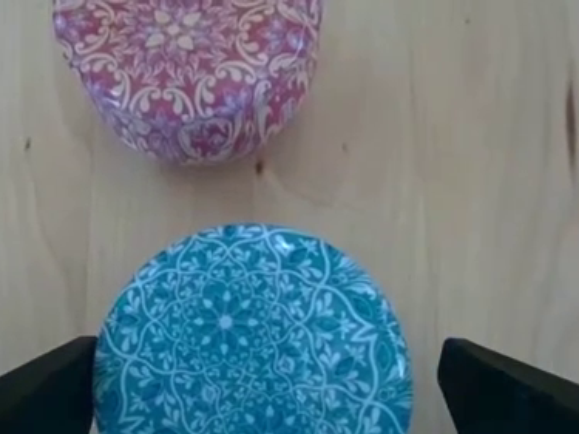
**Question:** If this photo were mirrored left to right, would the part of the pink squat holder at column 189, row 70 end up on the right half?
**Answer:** Yes

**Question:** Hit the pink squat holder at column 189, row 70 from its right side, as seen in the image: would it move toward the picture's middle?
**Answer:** No

